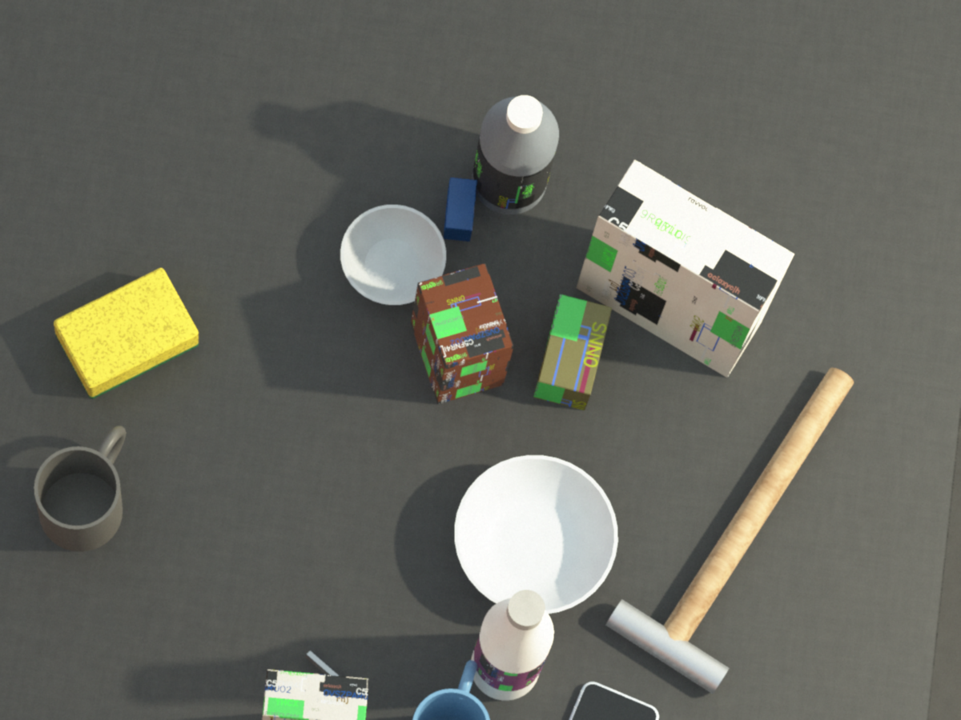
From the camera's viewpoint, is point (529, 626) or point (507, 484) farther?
point (507, 484)

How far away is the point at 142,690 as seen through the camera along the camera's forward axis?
308.5 cm

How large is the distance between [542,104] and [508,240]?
15.0 cm

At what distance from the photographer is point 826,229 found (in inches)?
127.90

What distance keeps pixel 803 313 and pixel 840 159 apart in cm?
15.2

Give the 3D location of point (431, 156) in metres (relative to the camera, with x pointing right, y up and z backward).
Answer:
(-0.044, 0.184, -3.243)

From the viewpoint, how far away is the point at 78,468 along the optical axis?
3116mm

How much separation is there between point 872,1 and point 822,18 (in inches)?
1.98

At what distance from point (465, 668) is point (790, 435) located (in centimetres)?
37.4

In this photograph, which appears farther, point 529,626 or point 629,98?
point 629,98

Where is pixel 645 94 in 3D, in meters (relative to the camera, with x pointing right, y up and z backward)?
(0.150, 0.242, -3.274)

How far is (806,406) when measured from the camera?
3184 millimetres

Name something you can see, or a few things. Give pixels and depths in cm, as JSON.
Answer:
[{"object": "bottle", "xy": [515, 154], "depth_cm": 310.6}, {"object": "box", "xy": [461, 334], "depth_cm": 307.0}]

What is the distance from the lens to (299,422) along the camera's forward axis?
10.377 ft

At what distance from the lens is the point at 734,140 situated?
128.63 inches

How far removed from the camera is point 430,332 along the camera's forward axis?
3.092m

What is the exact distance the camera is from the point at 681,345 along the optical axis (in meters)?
3.192
